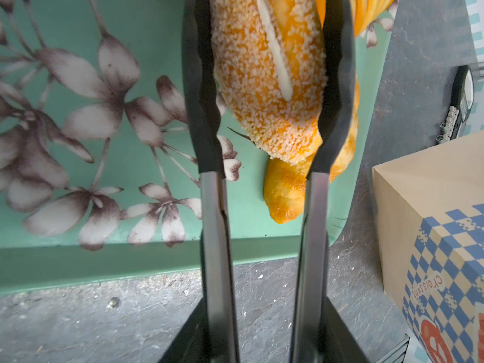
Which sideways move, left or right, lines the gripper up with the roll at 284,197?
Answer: right
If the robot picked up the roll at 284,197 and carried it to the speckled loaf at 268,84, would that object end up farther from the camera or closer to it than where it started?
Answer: closer
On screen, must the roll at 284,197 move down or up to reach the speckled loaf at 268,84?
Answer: up
